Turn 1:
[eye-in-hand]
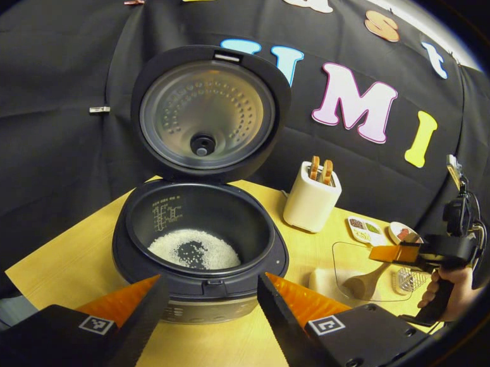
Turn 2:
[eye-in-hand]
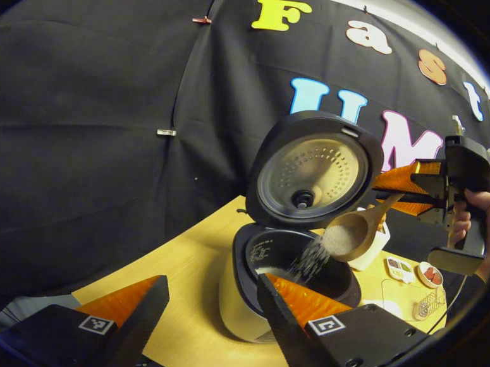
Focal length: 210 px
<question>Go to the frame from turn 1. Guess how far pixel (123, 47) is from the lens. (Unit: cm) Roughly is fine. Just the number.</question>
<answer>62</answer>
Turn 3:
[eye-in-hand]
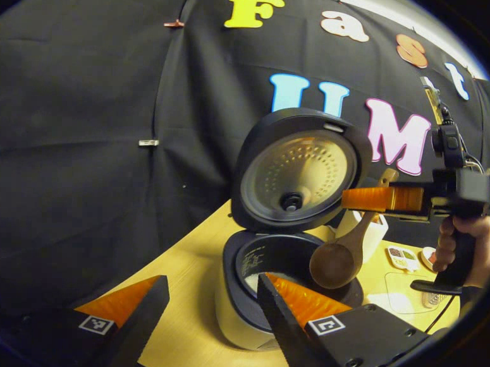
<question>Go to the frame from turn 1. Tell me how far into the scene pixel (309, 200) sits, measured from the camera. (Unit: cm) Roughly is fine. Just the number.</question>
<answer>53</answer>
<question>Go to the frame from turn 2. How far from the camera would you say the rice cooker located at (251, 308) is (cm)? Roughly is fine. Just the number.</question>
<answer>21</answer>
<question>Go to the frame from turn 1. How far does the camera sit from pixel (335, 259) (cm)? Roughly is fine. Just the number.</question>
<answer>47</answer>
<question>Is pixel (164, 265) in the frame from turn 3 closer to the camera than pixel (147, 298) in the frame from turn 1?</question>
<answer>No</answer>
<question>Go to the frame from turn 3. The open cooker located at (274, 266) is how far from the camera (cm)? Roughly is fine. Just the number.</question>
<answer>41</answer>
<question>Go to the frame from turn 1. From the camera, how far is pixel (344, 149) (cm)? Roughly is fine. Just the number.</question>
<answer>76</answer>
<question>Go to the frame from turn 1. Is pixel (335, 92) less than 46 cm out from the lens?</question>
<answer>No</answer>
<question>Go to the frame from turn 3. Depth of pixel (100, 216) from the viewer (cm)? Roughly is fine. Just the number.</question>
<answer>67</answer>
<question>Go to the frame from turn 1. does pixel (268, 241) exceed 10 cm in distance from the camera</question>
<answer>Yes</answer>
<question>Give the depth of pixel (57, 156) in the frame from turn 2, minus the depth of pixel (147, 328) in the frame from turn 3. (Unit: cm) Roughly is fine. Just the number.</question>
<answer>35</answer>
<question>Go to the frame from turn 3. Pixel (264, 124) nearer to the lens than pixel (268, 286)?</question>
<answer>No</answer>
